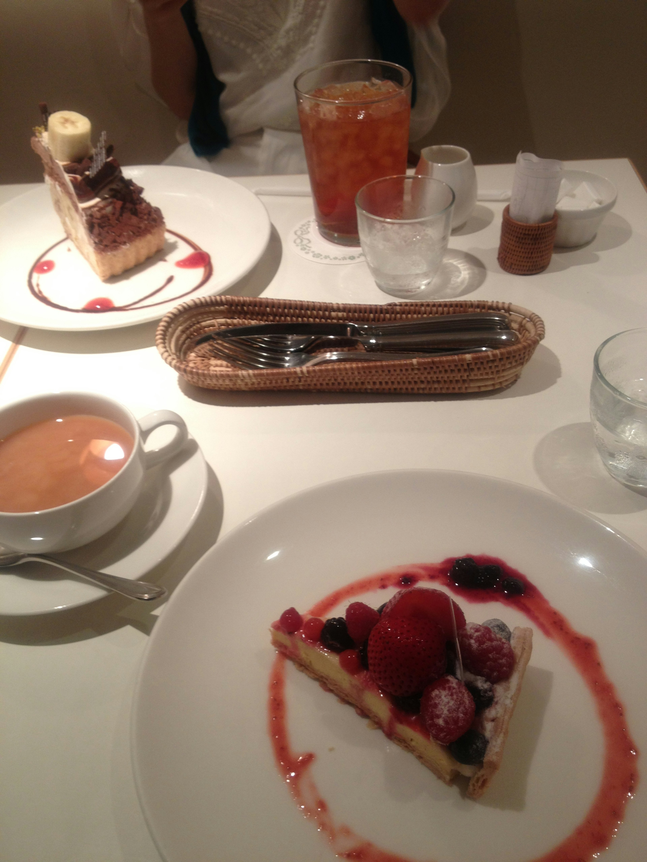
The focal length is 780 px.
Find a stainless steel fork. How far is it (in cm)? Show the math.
Pixel: (320, 359)
Opposite edges: (216, 356), (491, 348)
Size in pixels = √((491 - 216)² + (356 - 348)²) = 275 px
Real size ≈ 16.1 cm
Depth = focal length × real size / size in pixels = 780 × 16.1 / 275 = 45.7 cm
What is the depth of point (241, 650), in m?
0.338
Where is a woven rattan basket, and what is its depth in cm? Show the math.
Pixel: (342, 372)
Opposite edges: (155, 341), (531, 355)
Size in pixels = √((531 - 155)² + (355 - 341)²) = 376 px
Real size ≈ 21.9 cm
Depth = focal length × real size / size in pixels = 780 × 21.9 / 376 = 45.4 cm
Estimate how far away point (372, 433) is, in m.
0.434
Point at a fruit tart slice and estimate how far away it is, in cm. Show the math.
Pixel: (418, 675)
Opposite edges: (284, 613), (509, 719)
Size in pixels = √((509 - 284)² + (719 - 613)²) = 249 px
Real size ≈ 10.3 cm
Depth = focal length × real size / size in pixels = 780 × 10.3 / 249 = 32.3 cm
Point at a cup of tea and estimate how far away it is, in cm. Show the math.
Pixel: (351, 135)
Opposite edges: (334, 241), (365, 59)
Size in pixels = √((365 - 334)² + (241 - 59)²) = 185 px
Real size ≈ 13.2 cm
Depth = focal length × real size / size in pixels = 780 × 13.2 / 185 = 55.7 cm
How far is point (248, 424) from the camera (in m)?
0.448
